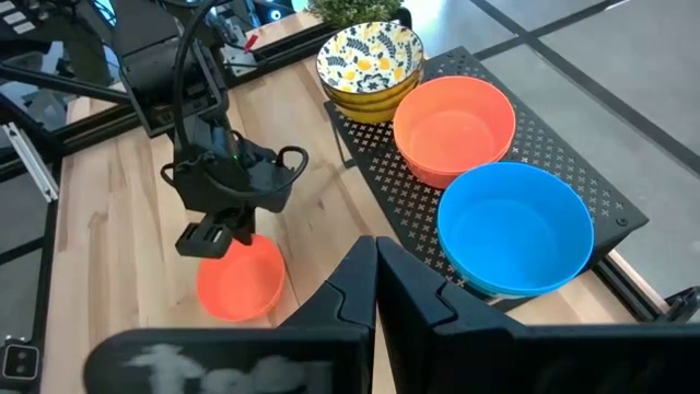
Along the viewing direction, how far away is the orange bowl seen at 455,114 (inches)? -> Somewhere near 15.9 in.
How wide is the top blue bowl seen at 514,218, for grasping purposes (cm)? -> Maybe 11.9 cm.
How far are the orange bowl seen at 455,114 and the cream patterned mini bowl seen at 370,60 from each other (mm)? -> Around 128 mm, point to point.
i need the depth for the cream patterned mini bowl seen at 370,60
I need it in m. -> Its depth is about 0.445 m.
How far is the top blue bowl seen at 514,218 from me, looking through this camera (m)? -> Estimated at 0.330 m.
